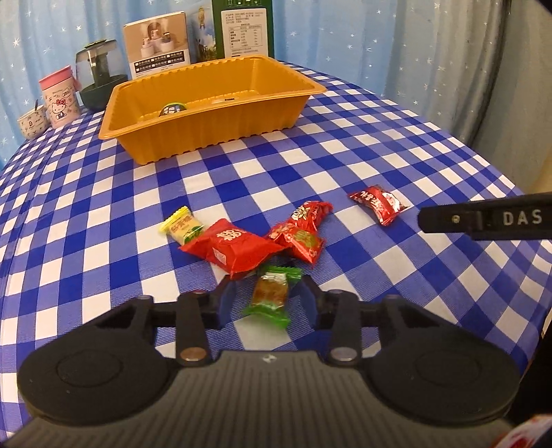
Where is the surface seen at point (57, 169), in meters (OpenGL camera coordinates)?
(-0.325, 0.075, -0.292)

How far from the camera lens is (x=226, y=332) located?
0.485 ft

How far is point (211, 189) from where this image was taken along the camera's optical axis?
24.7 centimetres

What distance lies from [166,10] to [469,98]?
1.265 meters

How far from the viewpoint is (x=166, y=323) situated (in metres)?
0.087

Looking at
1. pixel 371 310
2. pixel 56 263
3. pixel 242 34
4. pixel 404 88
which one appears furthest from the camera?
pixel 404 88

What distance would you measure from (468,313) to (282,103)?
29.1 cm

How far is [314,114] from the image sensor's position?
0.373 metres

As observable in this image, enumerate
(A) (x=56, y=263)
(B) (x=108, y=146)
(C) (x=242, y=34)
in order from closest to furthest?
(A) (x=56, y=263) < (B) (x=108, y=146) < (C) (x=242, y=34)

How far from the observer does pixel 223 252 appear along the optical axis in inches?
6.29

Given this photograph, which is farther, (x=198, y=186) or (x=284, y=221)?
(x=198, y=186)

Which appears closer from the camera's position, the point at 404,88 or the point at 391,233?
the point at 391,233

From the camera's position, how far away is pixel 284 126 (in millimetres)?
330

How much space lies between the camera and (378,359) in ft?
0.177

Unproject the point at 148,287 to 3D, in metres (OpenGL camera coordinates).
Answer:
(-0.088, -0.051, -0.170)

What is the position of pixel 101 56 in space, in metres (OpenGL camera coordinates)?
(-0.381, 0.368, -0.408)

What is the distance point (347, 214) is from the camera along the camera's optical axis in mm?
220

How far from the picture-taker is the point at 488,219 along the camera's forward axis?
0.313 feet

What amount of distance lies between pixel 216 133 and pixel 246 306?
212 mm

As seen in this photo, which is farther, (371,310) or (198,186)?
(198,186)

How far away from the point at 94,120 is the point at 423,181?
0.595 metres

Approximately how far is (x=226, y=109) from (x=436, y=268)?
0.260m

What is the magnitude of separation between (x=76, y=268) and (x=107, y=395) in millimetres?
193
